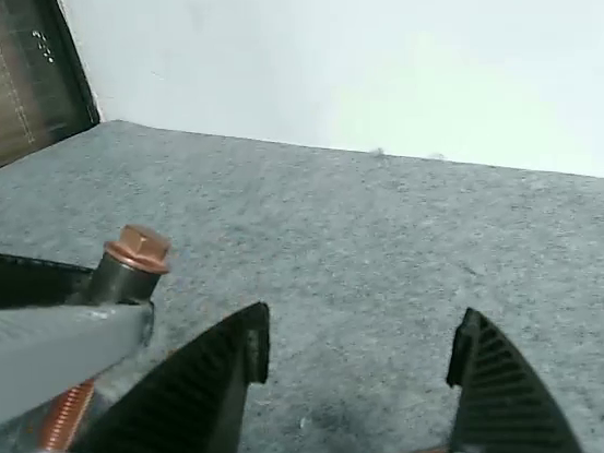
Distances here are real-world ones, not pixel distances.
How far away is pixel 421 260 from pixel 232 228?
0.16m

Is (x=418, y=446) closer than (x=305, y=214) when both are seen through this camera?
Yes

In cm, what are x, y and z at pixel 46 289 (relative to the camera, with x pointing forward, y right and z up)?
(14.7, -7.5, -1.9)

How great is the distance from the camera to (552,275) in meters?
0.32

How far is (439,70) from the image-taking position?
17.31 inches

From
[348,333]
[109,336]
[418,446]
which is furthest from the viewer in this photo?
[348,333]

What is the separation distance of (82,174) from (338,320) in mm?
403

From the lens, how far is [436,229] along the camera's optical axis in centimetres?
37.7

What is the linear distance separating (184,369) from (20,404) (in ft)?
0.12

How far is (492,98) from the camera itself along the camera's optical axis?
1.404ft

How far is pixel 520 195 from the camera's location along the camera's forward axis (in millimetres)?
402

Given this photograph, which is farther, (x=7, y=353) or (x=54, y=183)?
(x=54, y=183)

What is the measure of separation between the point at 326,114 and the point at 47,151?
0.39 m

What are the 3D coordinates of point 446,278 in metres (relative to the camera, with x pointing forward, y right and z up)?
(0.326, 0.096, -0.035)

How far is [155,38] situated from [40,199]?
23.2 centimetres

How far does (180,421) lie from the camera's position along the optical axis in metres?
0.08

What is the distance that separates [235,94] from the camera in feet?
1.89

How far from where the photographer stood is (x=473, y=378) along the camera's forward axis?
0.10 meters

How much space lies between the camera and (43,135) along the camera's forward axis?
0.69 m

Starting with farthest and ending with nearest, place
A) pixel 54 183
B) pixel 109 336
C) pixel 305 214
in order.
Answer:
pixel 54 183, pixel 305 214, pixel 109 336

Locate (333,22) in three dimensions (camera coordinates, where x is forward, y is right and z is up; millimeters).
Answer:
(469, 30, 195)

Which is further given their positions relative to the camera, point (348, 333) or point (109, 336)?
point (348, 333)

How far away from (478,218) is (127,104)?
1.679ft
